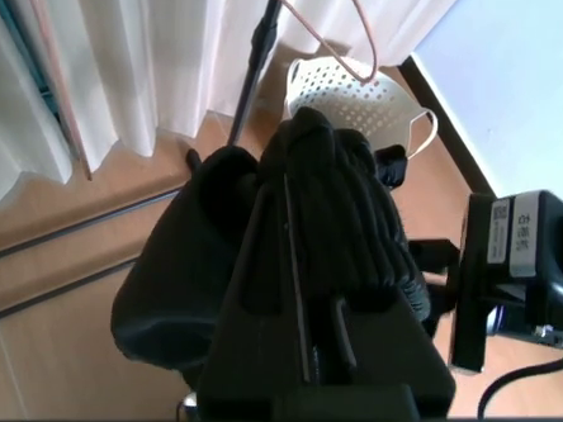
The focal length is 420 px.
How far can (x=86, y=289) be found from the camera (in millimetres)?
1173

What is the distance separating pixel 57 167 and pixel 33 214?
0.18 m

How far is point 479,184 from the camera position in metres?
1.62

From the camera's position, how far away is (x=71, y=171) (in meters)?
1.25

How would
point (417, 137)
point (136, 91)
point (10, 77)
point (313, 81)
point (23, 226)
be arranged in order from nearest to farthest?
point (10, 77), point (136, 91), point (23, 226), point (313, 81), point (417, 137)

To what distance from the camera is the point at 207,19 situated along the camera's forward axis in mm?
887

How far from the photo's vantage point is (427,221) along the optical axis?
1.56 m

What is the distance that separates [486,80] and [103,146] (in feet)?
4.23

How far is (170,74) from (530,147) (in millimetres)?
1175

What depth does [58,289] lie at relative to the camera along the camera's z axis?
1.14 metres

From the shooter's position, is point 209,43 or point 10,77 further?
point 209,43

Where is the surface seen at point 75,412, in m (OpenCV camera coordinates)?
(-0.545, 0.534, 1.074)

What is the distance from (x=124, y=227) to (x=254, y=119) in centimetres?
59.2

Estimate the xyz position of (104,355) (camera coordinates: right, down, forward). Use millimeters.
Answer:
(-493, 402, 1135)

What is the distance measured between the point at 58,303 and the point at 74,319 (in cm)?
6.4

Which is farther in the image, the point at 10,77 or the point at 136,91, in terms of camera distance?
the point at 136,91

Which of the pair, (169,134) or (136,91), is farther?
(169,134)

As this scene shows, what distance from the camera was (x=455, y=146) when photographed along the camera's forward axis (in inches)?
65.04

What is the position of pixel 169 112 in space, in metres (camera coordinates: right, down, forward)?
(-0.345, -0.305, 1.256)

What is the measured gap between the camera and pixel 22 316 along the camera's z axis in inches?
43.65

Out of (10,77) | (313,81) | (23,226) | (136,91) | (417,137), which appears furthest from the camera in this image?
(417,137)

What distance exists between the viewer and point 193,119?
1275 mm

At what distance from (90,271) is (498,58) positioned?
1.46 meters
